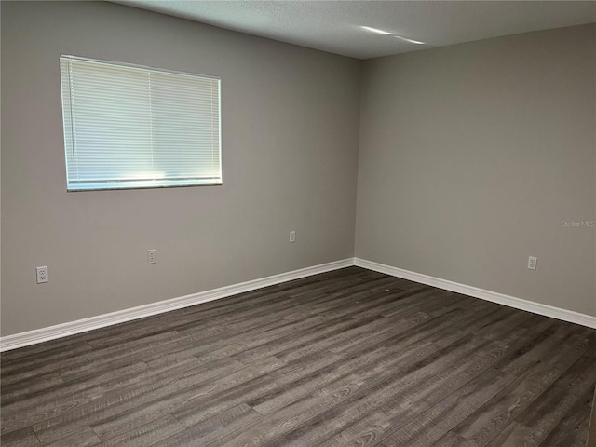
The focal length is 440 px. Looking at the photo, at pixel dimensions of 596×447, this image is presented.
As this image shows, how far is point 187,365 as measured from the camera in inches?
110

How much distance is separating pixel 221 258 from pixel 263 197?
724 millimetres

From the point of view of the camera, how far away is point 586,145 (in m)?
3.45

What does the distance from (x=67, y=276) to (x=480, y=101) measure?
378 centimetres

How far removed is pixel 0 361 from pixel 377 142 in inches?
156

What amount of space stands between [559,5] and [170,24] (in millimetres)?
2779

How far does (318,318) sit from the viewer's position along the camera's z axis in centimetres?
363

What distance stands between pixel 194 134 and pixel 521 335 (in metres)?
3.10

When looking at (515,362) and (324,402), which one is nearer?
(324,402)

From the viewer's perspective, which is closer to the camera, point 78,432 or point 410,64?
point 78,432

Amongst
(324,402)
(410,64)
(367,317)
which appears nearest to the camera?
(324,402)

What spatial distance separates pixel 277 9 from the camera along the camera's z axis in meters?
3.10

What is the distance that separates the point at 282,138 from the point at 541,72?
7.64ft

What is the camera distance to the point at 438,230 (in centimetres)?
449

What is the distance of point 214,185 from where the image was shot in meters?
3.90

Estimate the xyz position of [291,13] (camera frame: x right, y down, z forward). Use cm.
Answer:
(-4, -153, 318)

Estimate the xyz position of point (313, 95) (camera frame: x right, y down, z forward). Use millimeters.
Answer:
(160, -1335, 4539)

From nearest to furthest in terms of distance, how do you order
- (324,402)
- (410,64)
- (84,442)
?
(84,442), (324,402), (410,64)

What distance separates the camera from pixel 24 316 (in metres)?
2.99

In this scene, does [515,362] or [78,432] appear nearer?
[78,432]

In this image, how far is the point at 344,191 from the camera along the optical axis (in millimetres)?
5047

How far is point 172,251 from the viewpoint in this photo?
3.69 m

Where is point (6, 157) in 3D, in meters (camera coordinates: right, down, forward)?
(-1.87, -0.42, 2.79)
